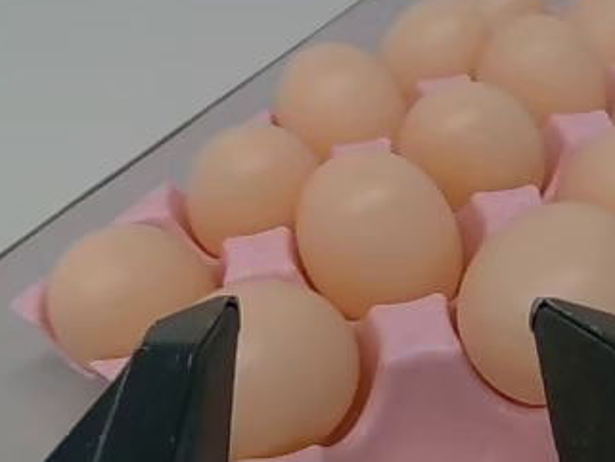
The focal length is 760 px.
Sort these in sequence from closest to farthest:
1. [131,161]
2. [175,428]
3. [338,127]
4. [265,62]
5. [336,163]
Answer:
[175,428] < [336,163] < [338,127] < [131,161] < [265,62]

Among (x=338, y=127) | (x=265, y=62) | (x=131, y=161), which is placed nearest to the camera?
(x=338, y=127)

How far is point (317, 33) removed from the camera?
36.9 cm

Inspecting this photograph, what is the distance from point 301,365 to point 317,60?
0.11 metres

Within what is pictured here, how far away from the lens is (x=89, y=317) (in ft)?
0.56

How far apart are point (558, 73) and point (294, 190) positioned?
0.301 ft

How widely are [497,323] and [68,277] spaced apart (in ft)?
0.32

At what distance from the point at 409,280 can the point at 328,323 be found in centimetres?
2.6

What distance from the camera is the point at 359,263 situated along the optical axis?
17.3 cm

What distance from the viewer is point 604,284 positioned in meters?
0.15

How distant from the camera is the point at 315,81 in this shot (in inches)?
8.97

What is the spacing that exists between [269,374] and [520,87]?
13.0 cm

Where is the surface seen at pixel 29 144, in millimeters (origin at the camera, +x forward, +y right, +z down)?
(309, -112, -35)

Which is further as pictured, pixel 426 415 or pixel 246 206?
pixel 246 206

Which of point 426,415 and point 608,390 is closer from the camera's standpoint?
point 608,390

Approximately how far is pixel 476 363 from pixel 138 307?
0.245 ft

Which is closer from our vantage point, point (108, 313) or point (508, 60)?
point (108, 313)

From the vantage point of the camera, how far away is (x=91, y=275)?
17.3cm

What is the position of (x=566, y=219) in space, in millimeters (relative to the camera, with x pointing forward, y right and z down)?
(166, 57, -2)

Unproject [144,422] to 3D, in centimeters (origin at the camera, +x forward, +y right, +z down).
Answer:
(6.8, -1.5, 1.8)

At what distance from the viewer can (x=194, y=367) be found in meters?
0.07

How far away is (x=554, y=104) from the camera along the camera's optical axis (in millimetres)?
226

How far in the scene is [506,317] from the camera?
15.4cm
